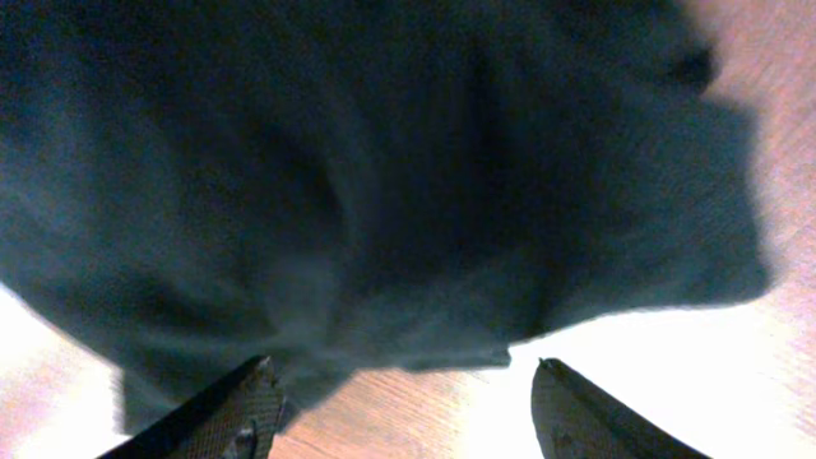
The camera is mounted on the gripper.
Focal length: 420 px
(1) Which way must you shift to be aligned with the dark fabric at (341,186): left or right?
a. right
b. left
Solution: b. left
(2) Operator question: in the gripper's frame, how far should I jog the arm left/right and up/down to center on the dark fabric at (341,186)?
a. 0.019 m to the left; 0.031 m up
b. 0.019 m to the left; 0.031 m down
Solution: a. 0.019 m to the left; 0.031 m up
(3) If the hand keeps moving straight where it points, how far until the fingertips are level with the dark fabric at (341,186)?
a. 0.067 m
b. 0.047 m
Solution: b. 0.047 m
